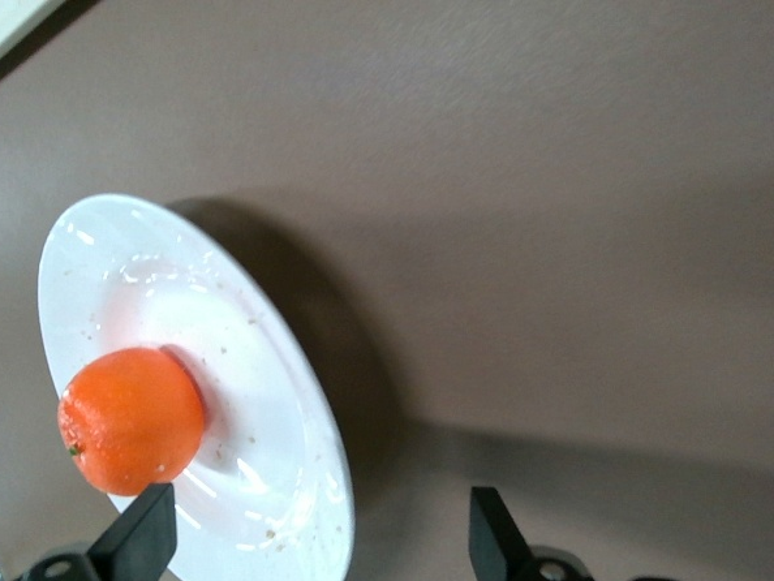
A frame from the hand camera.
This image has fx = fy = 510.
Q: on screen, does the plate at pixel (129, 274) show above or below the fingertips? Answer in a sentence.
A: The plate at pixel (129, 274) appears above the fingertips in the photo.
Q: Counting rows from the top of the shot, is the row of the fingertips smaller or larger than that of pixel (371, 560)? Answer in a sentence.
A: The row number is smaller for the fingertips.
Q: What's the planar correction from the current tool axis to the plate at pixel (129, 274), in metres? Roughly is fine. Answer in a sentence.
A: To line the gripper up with the plate at pixel (129, 274) in its own frame, it should move 0.11 m to the left and 0.07 m up.
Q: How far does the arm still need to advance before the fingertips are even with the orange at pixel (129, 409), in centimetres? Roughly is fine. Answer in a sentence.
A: Along where the gripper points, the separation between its tips and the orange at pixel (129, 409) is 9 cm.
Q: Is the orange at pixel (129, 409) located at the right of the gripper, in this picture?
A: no
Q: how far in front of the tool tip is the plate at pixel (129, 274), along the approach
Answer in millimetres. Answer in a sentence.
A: Depth-wise, along the approach, the plate at pixel (129, 274) lies in front of the fingers by 107 mm.
